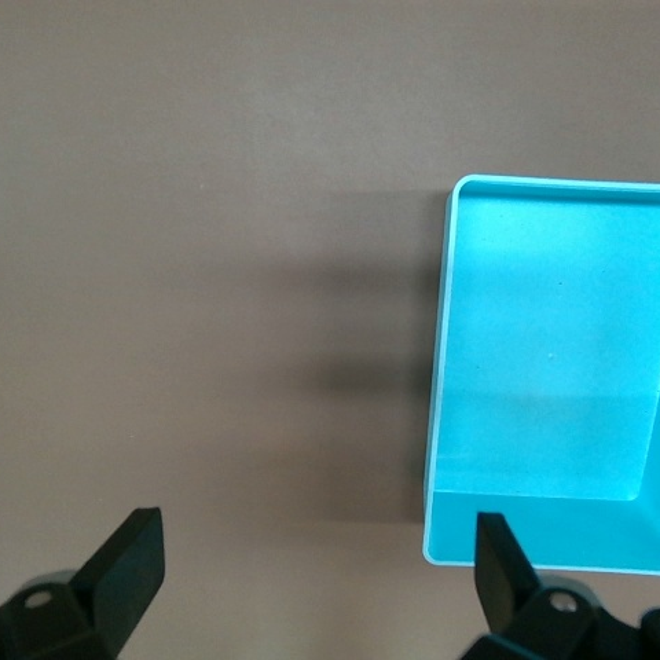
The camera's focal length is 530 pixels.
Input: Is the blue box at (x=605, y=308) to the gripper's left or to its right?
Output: right
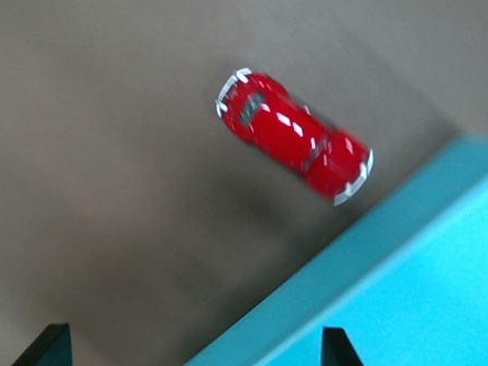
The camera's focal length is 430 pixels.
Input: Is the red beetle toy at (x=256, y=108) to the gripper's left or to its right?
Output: right
